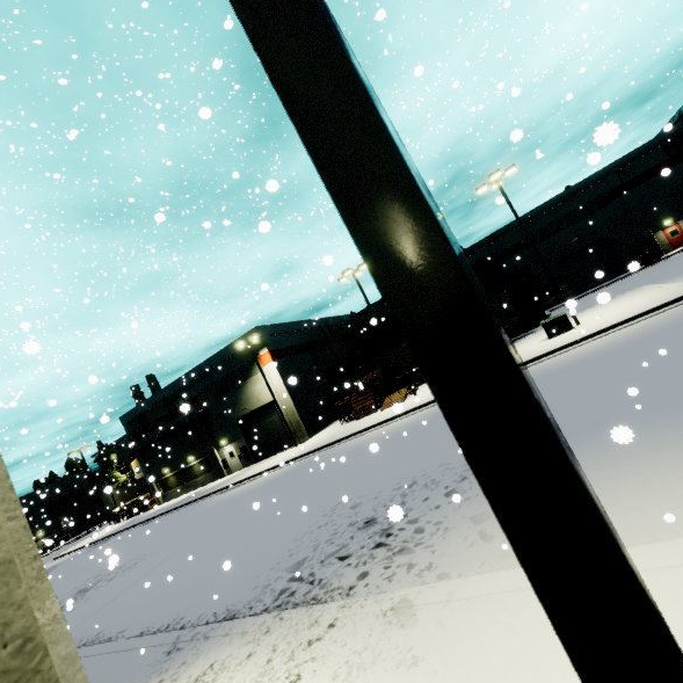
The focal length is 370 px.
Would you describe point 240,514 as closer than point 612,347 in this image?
No

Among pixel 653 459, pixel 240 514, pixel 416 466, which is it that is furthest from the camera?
pixel 240 514

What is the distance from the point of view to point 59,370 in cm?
1148

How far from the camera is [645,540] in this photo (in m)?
4.51

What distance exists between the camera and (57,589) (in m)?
21.9

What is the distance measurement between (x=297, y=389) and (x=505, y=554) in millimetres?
29307

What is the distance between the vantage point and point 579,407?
31.9 feet

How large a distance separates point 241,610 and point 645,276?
36.9 m

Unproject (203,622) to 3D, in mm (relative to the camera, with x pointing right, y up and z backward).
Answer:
(-3072, -6245, -8340)

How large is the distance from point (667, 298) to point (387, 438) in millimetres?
13924

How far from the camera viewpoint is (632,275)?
36205 mm

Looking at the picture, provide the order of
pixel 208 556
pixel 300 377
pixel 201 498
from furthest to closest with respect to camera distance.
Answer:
1. pixel 300 377
2. pixel 201 498
3. pixel 208 556

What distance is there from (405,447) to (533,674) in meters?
11.3

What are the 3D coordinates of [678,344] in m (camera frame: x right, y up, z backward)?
(9.77, -0.10, -10.65)

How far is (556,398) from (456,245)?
41.0 feet

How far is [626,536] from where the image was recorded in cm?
471

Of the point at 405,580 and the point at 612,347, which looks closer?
the point at 405,580

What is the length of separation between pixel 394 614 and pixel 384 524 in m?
3.64

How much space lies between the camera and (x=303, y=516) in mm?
12286

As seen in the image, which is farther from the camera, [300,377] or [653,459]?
[300,377]

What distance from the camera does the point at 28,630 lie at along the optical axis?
0.59 meters

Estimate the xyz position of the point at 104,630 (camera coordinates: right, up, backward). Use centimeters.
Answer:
(-693, -846, -1102)

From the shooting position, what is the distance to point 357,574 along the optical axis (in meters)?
7.04
